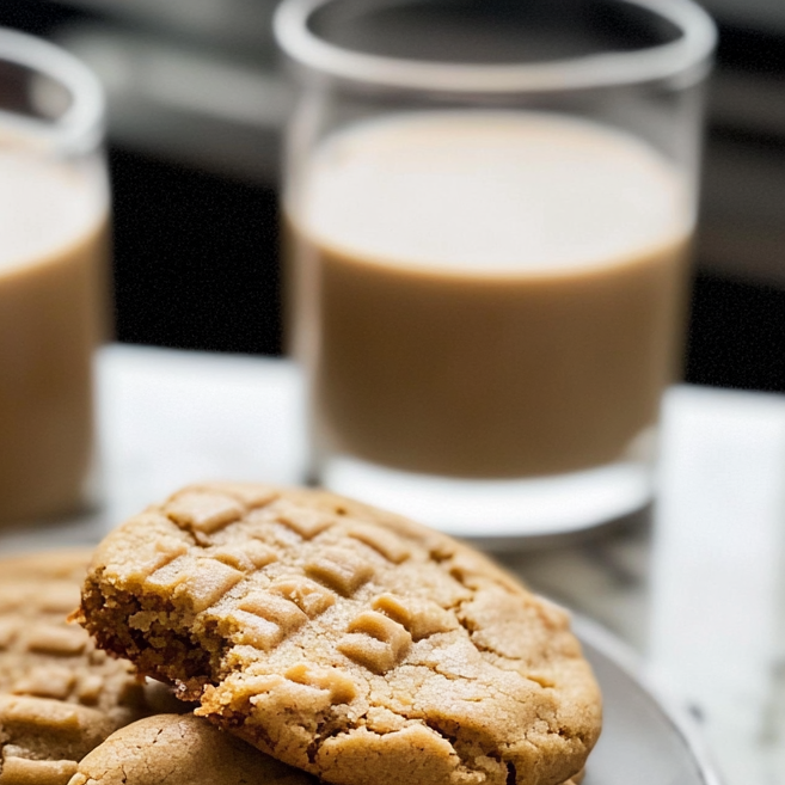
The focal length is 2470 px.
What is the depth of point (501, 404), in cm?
49.0
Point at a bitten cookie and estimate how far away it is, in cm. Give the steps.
Location: (348, 643)
Endpoints: (99, 547), (594, 734)
Size in the image = √((594 − 99)² + (734 − 547)²) = 529 px
Real size ≈ 8.1 cm
Distance from the camera = focal length × real size ÷ size in the image = 2470 × 8.1 ÷ 529 = 37.8 cm
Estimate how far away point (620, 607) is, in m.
0.498
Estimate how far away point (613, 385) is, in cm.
49.5
